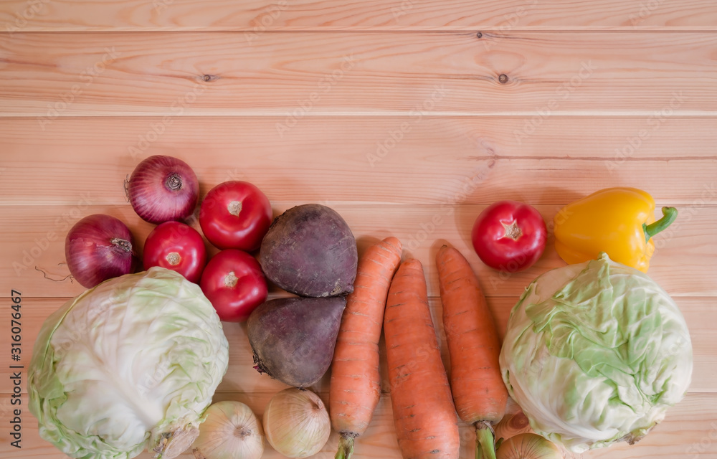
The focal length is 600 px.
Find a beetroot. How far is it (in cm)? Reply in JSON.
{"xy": [295, 338], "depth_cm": 56.8}
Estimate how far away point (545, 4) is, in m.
0.674
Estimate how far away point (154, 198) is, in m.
0.600
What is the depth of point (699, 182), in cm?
65.1
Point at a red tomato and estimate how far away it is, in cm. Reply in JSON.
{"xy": [509, 236], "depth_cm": 60.0}
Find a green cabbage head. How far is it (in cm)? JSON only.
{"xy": [595, 354], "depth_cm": 50.1}
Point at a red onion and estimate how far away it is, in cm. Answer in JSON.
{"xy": [163, 189], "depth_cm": 60.2}
